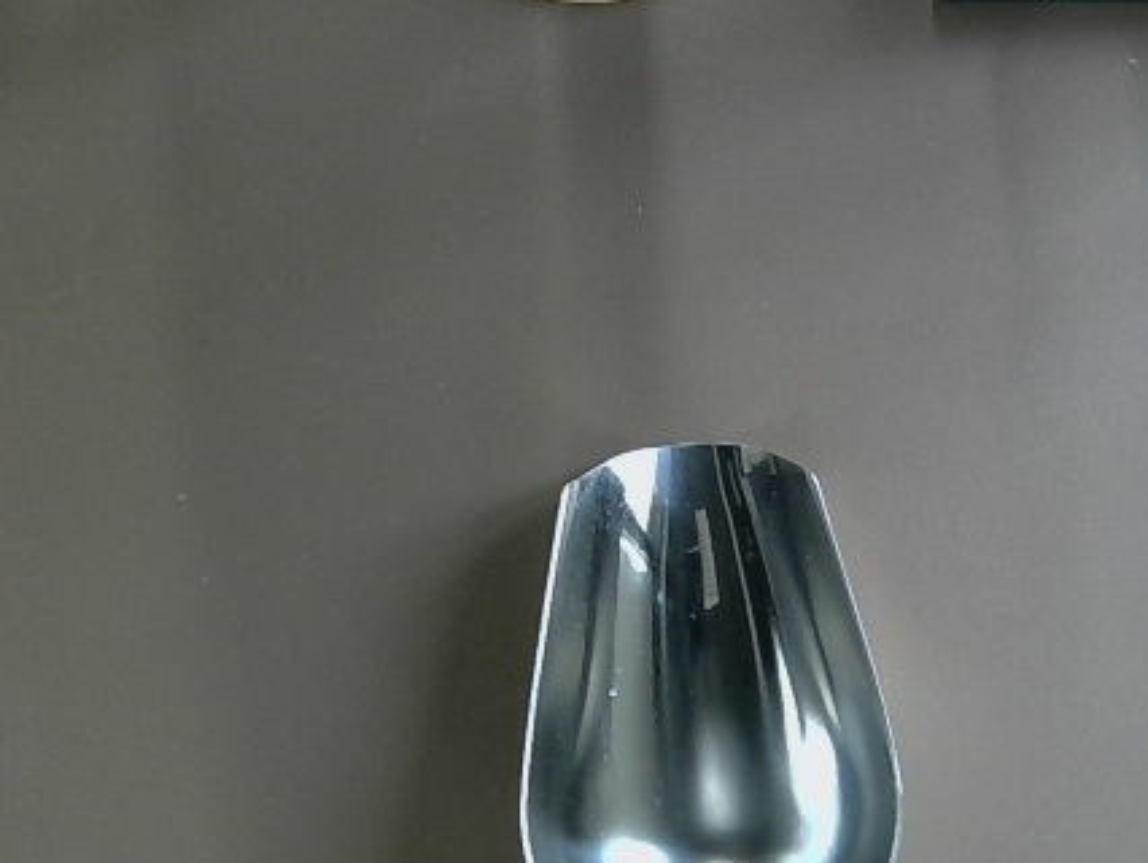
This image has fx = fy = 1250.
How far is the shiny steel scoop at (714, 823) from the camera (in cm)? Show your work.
Actual size ≈ 9.7 cm
Endpoints: (521, 823), (898, 823)
Size in pixels = 898 − 521 = 377 px
Distance from the camera = focal length × actual size / size in pixels = 1250 × 9.7 / 377 = 32.2 cm
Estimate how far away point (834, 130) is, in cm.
35.8
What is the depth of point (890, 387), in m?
0.358
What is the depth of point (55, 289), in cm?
35.7
